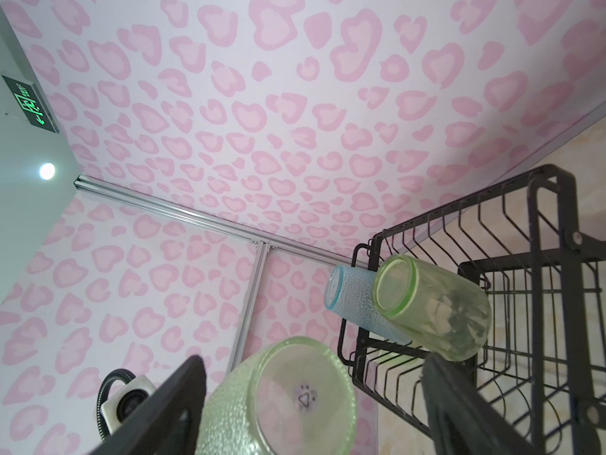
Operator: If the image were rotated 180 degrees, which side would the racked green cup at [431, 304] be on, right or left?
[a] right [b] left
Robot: b
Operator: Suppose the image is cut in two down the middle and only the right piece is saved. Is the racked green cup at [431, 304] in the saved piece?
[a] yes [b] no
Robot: a
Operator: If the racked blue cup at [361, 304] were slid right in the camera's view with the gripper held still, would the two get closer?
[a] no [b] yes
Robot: a
